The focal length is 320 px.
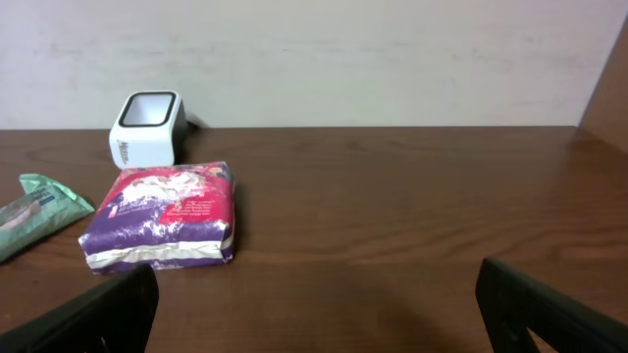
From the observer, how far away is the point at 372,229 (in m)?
0.389

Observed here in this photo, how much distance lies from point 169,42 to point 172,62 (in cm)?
3.2

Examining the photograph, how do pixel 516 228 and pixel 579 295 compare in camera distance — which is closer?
pixel 579 295

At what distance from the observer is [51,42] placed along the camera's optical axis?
53.6 centimetres

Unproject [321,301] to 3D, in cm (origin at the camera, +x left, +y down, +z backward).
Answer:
(-0.9, 11.6, -29.3)

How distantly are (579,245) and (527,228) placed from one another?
5.1cm

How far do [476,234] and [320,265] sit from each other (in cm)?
19.2

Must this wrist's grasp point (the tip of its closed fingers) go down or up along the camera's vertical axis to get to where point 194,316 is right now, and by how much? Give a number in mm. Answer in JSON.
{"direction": "down", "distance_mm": 90}

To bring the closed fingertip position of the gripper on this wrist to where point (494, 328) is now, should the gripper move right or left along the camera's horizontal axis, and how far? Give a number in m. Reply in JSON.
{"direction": "right", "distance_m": 0.051}

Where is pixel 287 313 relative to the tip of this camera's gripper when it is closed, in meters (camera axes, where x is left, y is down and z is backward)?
(0.021, 0.088, -0.187)

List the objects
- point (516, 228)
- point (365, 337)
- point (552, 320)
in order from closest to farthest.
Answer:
point (552, 320) < point (365, 337) < point (516, 228)

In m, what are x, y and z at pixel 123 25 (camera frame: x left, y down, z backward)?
(0.310, -0.248, -0.520)

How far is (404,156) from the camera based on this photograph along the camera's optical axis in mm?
574

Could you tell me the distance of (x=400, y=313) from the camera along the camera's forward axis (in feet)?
0.921

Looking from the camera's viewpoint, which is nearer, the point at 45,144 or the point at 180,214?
the point at 180,214

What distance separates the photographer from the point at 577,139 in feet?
2.026

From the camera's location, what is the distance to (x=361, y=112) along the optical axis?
1.999ft

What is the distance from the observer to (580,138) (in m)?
0.622

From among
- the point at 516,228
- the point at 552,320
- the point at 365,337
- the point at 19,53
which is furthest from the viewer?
the point at 19,53

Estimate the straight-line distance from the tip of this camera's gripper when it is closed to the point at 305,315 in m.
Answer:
0.205

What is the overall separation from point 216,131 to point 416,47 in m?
0.426

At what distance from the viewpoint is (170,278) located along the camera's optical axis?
0.319 meters

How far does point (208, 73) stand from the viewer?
0.561m

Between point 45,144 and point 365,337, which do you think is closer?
point 365,337

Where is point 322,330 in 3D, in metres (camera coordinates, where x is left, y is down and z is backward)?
(-0.009, 0.131, -0.266)

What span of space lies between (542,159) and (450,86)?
20.2 cm

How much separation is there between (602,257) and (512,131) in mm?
367
